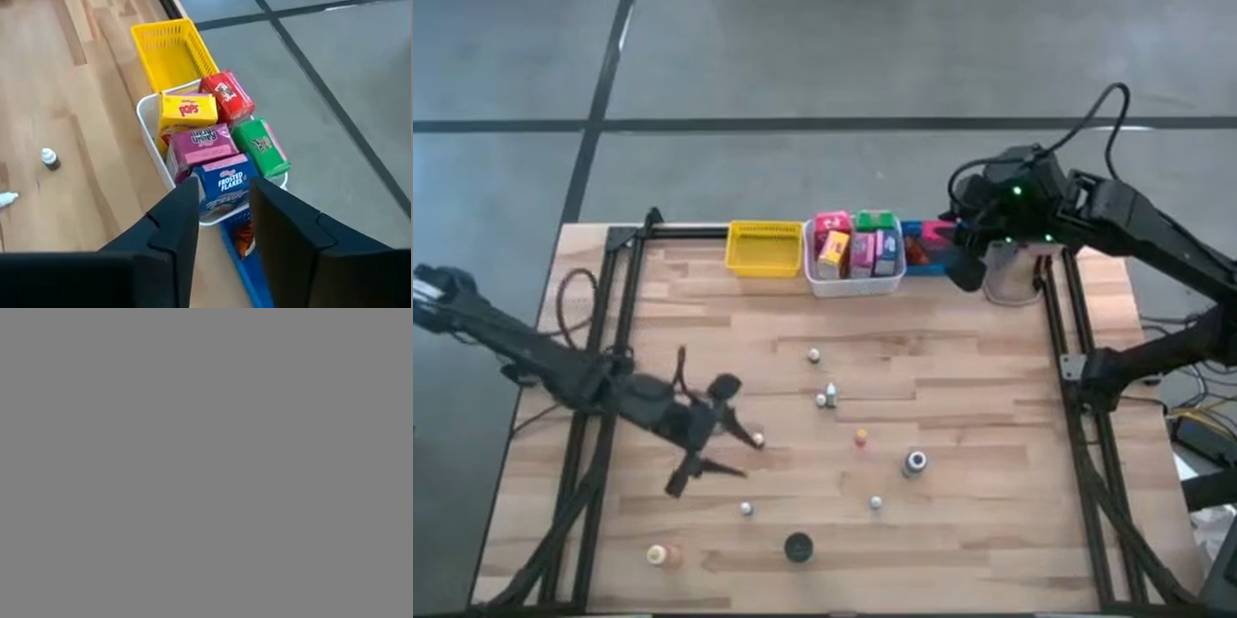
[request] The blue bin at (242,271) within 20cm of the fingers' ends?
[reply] No.
